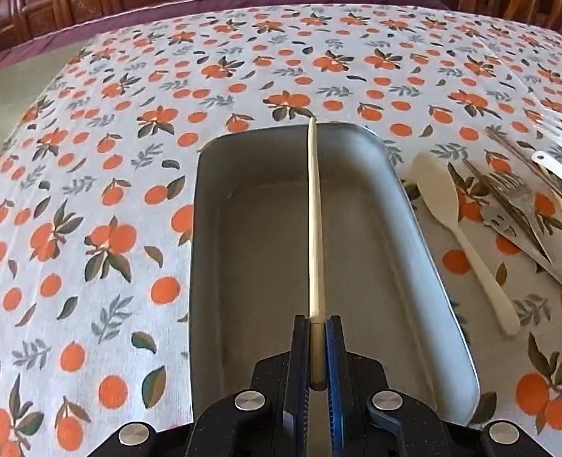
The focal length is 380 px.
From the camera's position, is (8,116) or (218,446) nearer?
(218,446)

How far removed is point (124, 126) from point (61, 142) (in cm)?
8.4

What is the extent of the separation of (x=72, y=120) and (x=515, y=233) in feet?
1.59

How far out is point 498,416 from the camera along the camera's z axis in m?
0.17

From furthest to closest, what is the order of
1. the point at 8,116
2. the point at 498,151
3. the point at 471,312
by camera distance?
the point at 8,116 → the point at 498,151 → the point at 471,312

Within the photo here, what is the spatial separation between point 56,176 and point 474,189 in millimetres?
393

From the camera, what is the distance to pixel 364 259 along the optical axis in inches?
9.53

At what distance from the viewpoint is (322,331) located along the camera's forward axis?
0.11m

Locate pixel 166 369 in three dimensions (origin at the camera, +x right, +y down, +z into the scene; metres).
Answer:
(-0.069, 0.082, 0.203)

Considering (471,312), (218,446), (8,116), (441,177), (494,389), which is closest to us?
(218,446)

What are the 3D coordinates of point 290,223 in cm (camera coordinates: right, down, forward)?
(0.7, -0.4, 26.5)

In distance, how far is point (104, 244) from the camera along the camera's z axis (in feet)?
0.88

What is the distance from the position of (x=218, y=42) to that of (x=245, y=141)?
329 mm

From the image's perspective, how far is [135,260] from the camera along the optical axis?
0.26m

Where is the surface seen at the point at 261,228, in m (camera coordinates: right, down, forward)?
(-0.014, 0.000, 0.263)

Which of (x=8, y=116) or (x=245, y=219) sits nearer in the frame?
(x=245, y=219)

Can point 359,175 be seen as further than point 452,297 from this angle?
Yes

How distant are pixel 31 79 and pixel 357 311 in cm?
65.9

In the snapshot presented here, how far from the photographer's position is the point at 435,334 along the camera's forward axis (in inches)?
7.11

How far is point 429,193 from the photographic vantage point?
0.26 m

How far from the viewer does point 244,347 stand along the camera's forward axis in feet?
0.69

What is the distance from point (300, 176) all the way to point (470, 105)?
230mm

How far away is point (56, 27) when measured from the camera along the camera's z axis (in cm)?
111.7
